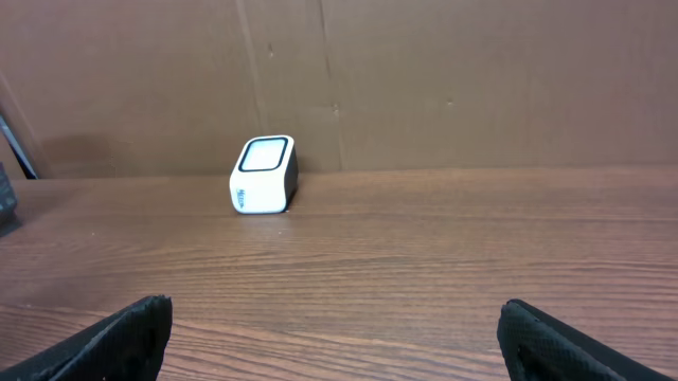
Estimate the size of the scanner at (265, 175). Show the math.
Actual span ≈ 11.0 cm
Endpoints: (230, 175), (298, 175)
Span in the image = 298 - 230 = 68 px
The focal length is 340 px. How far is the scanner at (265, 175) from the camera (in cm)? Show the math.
Depth = focal length · actual span / span in the image = 340 · 11.0 / 68 = 55.0 cm
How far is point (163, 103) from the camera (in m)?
0.693
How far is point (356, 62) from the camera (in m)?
0.567
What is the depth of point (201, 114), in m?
0.682
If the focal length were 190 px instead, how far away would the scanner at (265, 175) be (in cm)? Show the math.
Depth = focal length · actual span / span in the image = 190 · 11.0 / 68 = 30.7 cm
